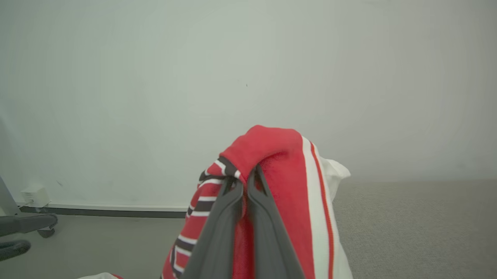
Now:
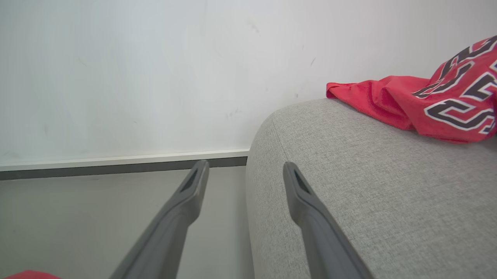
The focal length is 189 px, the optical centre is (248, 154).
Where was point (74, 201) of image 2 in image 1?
[124, 241]
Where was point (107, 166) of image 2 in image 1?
[150, 216]
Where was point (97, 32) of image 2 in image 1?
[165, 136]
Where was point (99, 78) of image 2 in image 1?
[160, 160]
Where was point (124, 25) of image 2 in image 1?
[181, 133]
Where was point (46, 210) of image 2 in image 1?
[104, 246]
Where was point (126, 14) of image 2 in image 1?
[184, 128]
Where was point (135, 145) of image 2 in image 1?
[173, 203]
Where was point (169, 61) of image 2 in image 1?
[206, 153]
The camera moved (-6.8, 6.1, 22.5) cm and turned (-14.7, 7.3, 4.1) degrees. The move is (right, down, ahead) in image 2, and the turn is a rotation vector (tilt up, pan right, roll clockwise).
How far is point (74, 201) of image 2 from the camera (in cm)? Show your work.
Same point in image 1: (124, 241)
Lens distortion: too large to triangulate
Estimated depth ≈ 56.0 cm
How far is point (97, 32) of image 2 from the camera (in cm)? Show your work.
Same point in image 1: (165, 136)
Lens distortion: too large to triangulate
Estimated depth ≈ 41.8 cm
